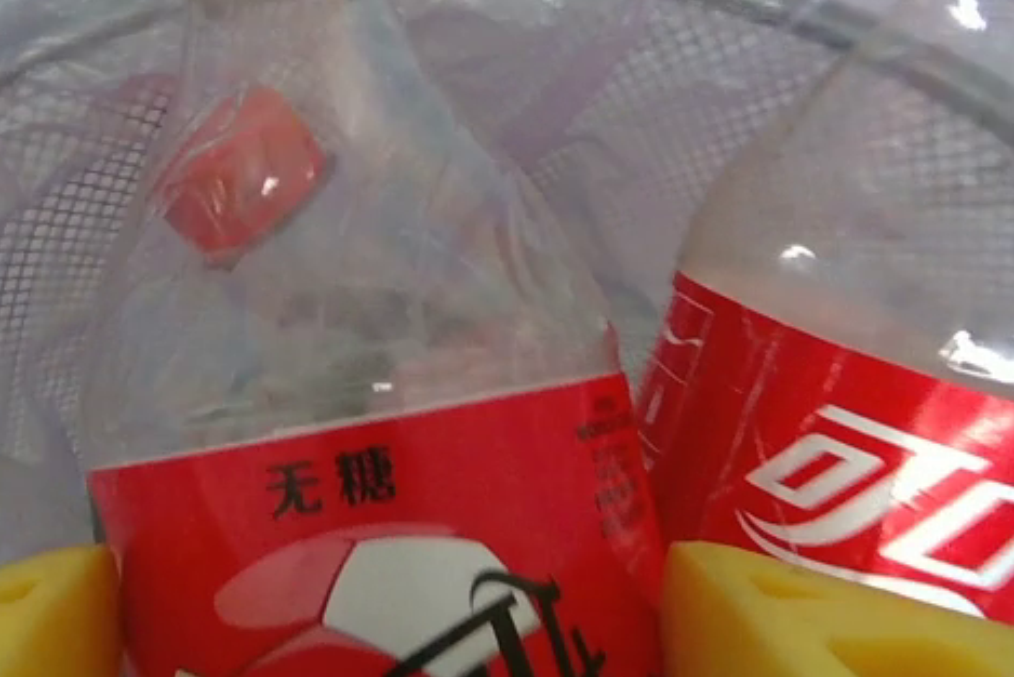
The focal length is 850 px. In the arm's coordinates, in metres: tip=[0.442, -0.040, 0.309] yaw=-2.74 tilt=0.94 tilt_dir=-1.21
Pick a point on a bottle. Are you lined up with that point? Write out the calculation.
Bottle: pixel (359, 444)
Going straight down, the gripper lands at: (390, 594)
Offset right in the picture: about -0.004 m
Offset up in the picture: about 0.009 m
Picture right, in the arm's axes = (cos(yaw), sin(yaw)) = (cos(-2.74), sin(-2.74)) = (-0.920, -0.391)
Picture up, in the arm's axes = (-sin(yaw), cos(yaw)) = (0.391, -0.920)
Move = offset right * picture right + offset up * picture up = -0.004 * (-0.920, -0.391) + 0.009 * (0.391, -0.920) = (0.007, -0.007) m
Target = tip + move = (0.442, -0.040) + (0.007, -0.007) = (0.449, -0.047) m
Length of the move = sqrt(0.007^2 + (-0.007)^2) = 0.010 m
Lined up (within 0.02 m)? 0.010 < 0.02, so yes
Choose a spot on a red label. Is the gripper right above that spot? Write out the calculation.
Red label: pixel (398, 604)
Going straight down, the gripper lands at: (390, 594)
Offset right in the picture: about 0.000 m
Offset up in the picture: about -0.003 m
Picture right, in the arm's axes = (cos(yaw), sin(yaw)) = (cos(-2.74), sin(-2.74)) = (-0.920, -0.391)
Picture up, in the arm's axes = (-sin(yaw), cos(yaw)) = (0.391, -0.920)
Move = offset right * picture right + offset up * picture up = 0.000 * (-0.920, -0.391) + (-0.003) * (0.391, -0.920) = (-0.001, 0.003) m
Target = tip + move = (0.442, -0.040) + (-0.001, 0.003) = (0.441, -0.037) m
Length of the move = sqrt((-0.001)^2 + 0.003^2) = 0.003 m
Lined up (within 0.02 m)? 0.003 < 0.02, so yes
